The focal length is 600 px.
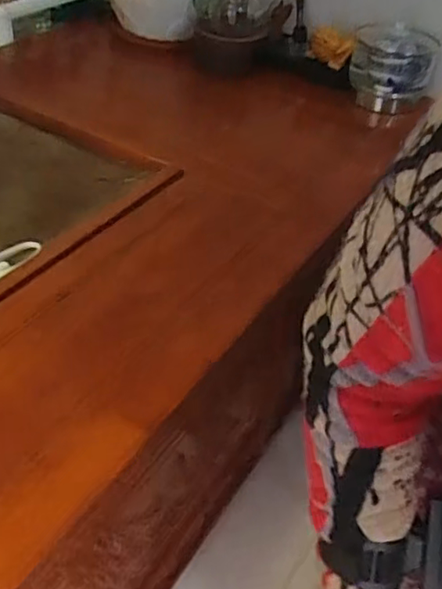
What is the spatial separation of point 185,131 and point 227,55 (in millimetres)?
183

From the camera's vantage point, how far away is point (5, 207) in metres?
0.89

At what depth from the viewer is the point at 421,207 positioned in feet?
0.76

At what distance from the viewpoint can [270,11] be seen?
1111mm

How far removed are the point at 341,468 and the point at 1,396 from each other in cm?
33.2

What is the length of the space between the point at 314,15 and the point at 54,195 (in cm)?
62.4

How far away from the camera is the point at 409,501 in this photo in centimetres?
41.7

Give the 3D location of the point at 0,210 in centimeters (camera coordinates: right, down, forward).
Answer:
(-32.2, -12.4, 88.8)

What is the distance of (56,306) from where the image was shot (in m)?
0.66

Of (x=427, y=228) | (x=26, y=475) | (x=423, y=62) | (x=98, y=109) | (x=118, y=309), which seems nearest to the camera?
(x=427, y=228)

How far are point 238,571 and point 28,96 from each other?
1.04 m

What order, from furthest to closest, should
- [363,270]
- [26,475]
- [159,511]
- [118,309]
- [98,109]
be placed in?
[98,109]
[159,511]
[118,309]
[26,475]
[363,270]

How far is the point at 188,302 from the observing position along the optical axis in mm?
699

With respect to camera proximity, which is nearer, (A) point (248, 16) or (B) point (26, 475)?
(B) point (26, 475)

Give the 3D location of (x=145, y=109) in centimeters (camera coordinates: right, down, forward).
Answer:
(-15.2, -37.6, 121.6)

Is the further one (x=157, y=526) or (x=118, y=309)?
(x=157, y=526)

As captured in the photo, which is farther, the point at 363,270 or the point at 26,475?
the point at 26,475

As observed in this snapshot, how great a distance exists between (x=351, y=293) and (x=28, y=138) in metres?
0.85

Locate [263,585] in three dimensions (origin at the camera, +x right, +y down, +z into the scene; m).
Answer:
(0.088, 0.599, 1.267)

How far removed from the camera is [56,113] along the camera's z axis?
3.733 feet

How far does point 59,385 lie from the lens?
0.59 metres

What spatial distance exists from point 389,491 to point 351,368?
110 millimetres

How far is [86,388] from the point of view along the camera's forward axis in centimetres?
59.4
